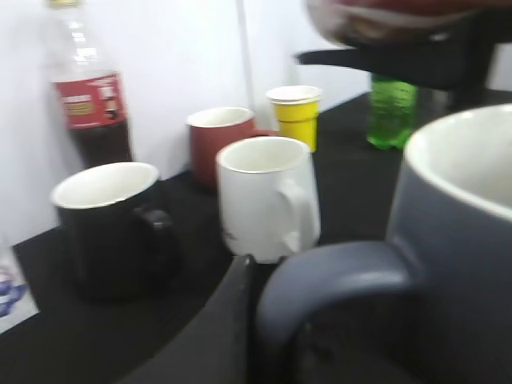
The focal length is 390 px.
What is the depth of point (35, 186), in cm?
41.8
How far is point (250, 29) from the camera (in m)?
0.589
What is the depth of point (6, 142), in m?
0.391
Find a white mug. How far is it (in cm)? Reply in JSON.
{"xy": [269, 196], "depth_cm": 31.2}
